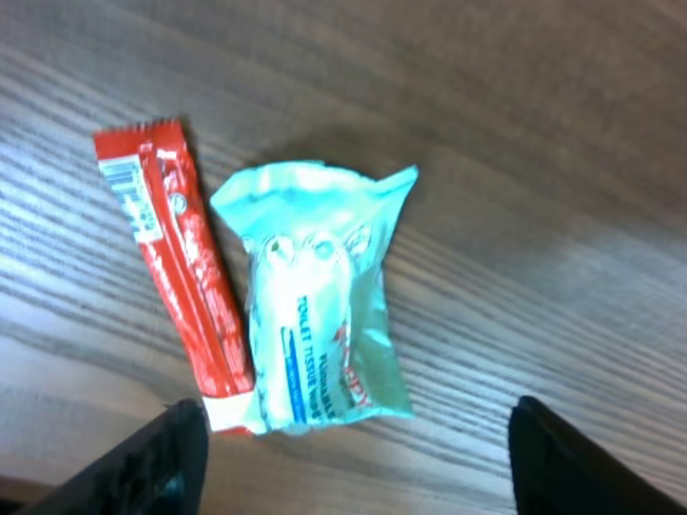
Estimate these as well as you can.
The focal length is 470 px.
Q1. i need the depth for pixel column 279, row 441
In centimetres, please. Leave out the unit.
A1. 25.3

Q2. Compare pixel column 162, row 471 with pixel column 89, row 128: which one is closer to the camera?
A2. pixel column 162, row 471

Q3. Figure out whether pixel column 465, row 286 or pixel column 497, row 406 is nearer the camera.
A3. pixel column 465, row 286

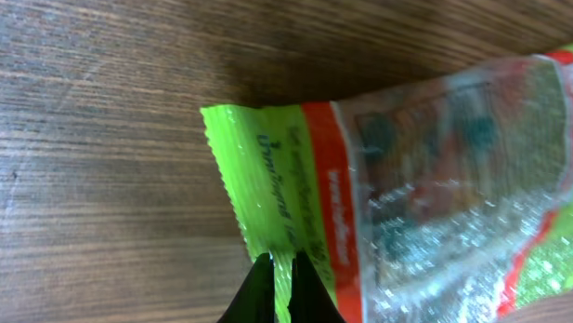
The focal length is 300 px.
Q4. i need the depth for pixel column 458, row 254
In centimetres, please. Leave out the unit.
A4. 11.7

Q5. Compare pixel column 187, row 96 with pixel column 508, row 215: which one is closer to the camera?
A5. pixel column 187, row 96

